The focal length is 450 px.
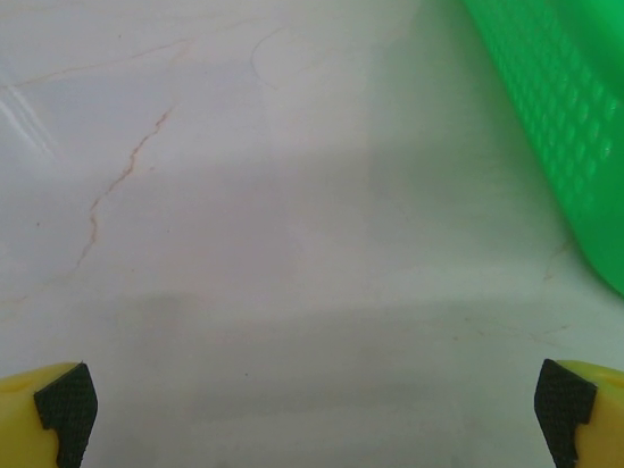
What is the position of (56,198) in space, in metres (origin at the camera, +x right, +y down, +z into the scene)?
(-0.117, -0.016, 0.201)

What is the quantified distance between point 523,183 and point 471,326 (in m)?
0.070

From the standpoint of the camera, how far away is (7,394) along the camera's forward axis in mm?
77

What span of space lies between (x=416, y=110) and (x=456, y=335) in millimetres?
113

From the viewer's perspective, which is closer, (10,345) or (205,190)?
(10,345)

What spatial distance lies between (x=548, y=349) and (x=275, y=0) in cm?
25.6

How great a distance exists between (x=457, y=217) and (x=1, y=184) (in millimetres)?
209

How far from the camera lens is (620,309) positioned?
0.151 m

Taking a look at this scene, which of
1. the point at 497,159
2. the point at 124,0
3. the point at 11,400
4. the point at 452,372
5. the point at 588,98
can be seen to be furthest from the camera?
the point at 124,0

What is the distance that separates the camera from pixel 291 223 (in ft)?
0.599

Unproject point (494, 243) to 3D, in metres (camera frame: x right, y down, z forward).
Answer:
(0.069, 0.004, 0.169)

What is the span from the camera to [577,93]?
5.12 inches

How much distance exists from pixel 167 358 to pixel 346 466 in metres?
0.069

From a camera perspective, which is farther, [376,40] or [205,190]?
[376,40]

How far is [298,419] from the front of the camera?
140mm

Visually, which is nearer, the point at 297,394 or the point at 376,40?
the point at 297,394

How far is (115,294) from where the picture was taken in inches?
6.70

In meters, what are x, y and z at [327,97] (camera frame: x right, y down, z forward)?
(0.008, -0.070, 0.226)

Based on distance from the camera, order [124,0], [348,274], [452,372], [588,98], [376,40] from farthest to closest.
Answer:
[124,0] → [376,40] → [348,274] → [452,372] → [588,98]

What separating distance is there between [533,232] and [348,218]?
7.1 cm

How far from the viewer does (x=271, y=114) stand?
0.222 m

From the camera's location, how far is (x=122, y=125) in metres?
0.227

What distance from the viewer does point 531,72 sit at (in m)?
0.166
